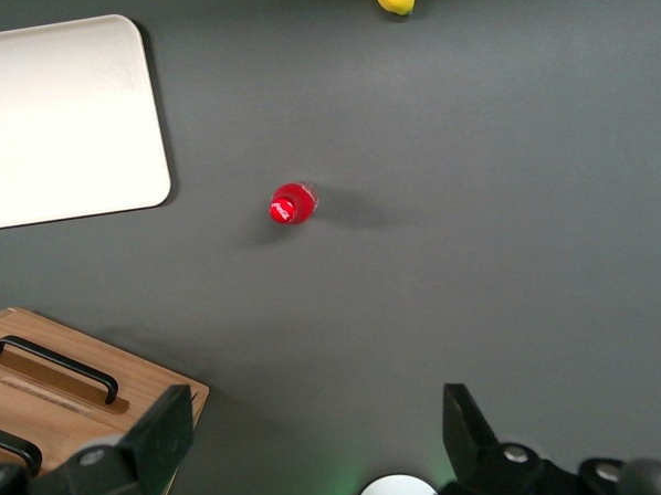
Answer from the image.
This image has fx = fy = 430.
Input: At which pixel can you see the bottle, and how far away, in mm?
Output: (292, 204), 471mm
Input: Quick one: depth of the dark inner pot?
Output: I'd need a view that shows the dark inner pot, and this one doesn't.
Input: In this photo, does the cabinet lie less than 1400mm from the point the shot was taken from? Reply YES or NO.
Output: YES
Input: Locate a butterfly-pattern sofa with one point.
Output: I don't see a butterfly-pattern sofa.
